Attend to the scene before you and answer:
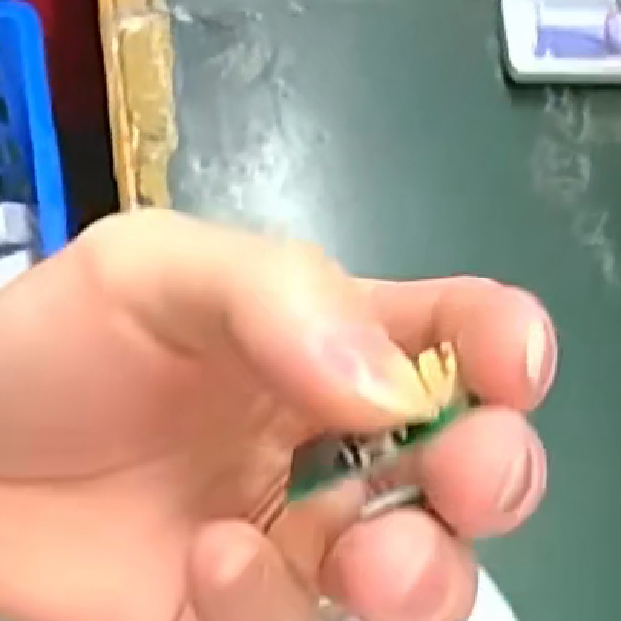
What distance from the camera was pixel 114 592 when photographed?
179mm

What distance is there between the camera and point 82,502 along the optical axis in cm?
18.1

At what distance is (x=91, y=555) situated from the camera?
0.180 m

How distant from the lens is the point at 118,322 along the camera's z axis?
156 mm

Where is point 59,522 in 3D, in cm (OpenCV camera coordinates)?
(-4.6, 3.9, 18.1)

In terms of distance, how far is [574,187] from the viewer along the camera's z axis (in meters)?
0.444

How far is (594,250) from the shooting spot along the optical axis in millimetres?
440

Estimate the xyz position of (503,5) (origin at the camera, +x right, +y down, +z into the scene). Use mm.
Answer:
(88, -139, 485)

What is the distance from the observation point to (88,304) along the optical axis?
6.20 inches

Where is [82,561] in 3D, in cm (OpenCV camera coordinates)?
(-4.2, 4.6, 18.0)

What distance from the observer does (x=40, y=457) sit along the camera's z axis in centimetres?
17.6

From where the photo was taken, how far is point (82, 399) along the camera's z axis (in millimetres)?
161
